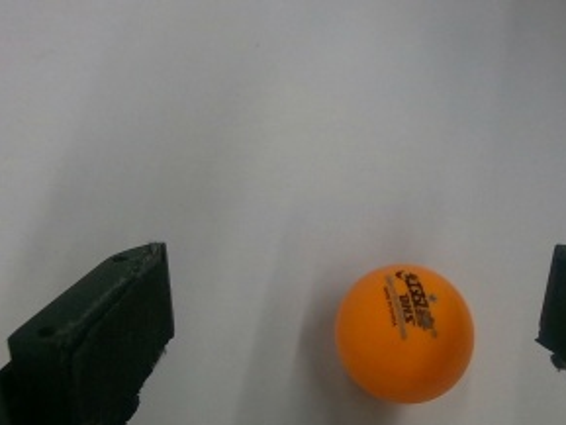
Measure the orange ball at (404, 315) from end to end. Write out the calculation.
Physical span ≈ 3.7 cm
Endpoints: (404, 265), (404, 402)
Apparent span = 402 − 265 = 137 px
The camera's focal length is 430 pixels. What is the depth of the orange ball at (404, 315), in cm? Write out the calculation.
Distance from the camera = focal length × physical span ÷ apparent span = 430 × 3.7 ÷ 137 = 11.6 cm
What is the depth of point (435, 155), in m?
0.167
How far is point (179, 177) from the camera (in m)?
0.161
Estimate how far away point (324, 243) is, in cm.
15.6
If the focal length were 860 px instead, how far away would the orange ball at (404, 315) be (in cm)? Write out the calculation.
Distance from the camera = focal length × physical span ÷ apparent span = 860 × 3.7 ÷ 137 = 23.2 cm
